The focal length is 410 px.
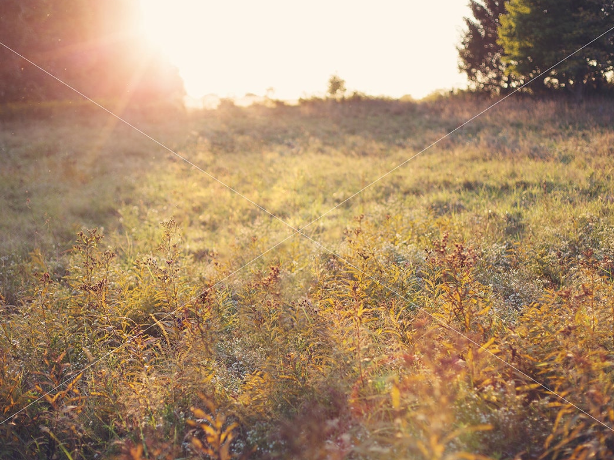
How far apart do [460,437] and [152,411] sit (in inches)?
74.8

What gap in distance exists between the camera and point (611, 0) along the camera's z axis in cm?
1336

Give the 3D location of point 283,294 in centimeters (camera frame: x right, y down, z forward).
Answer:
(-24, 67, 429)

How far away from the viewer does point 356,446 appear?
6.32ft

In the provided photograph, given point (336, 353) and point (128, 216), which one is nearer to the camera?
point (336, 353)

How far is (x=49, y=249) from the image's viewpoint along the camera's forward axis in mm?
6165

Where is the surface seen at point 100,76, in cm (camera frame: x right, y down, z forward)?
(-1139, -848, 2252)

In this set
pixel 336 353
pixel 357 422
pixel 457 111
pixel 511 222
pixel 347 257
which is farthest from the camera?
pixel 457 111

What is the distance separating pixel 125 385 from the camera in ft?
9.61

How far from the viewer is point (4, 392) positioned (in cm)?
290

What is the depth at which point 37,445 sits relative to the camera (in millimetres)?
2655

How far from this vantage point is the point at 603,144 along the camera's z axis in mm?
9723

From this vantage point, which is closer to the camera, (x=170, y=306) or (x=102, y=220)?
(x=170, y=306)

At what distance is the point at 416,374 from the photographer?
2.70m

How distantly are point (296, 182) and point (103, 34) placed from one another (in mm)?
18384

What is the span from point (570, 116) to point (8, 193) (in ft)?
53.8

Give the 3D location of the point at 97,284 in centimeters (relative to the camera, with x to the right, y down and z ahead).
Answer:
(-185, 48, 360)

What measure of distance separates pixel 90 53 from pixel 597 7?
22100 millimetres

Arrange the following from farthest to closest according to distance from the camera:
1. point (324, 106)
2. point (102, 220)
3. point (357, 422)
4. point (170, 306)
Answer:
1. point (324, 106)
2. point (102, 220)
3. point (170, 306)
4. point (357, 422)

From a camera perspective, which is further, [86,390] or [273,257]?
[273,257]

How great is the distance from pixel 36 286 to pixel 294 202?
198 inches

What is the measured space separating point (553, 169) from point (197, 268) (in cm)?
740

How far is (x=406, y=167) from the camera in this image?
10616mm
